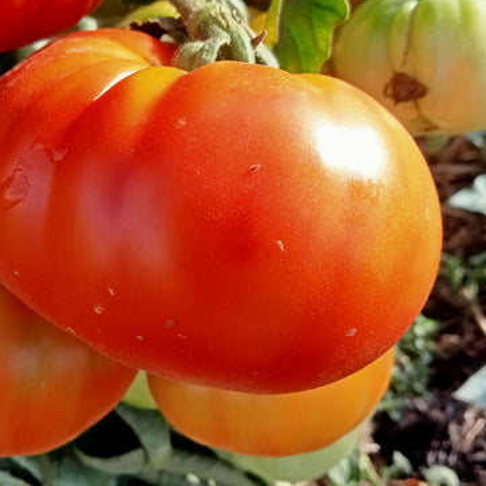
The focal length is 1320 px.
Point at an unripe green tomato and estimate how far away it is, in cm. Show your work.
Position in the image: (297, 462)
Opposite edges: (228, 461), (356, 446)
Apparent size = sqrt((356 - 228)**2 + (461 - 446)**2) = 129 px
Actual size ~ 4.0 cm
Distance from the camera = focal length * actual size / apparent size = 1320 * 4.0 / 129 = 40.9 cm
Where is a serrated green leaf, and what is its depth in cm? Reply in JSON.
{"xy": [309, 18], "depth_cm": 35.7}
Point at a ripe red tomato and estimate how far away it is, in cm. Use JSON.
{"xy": [202, 212], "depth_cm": 26.3}
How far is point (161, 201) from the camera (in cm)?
26.5
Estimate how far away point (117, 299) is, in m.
0.270
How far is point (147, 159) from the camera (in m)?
0.267
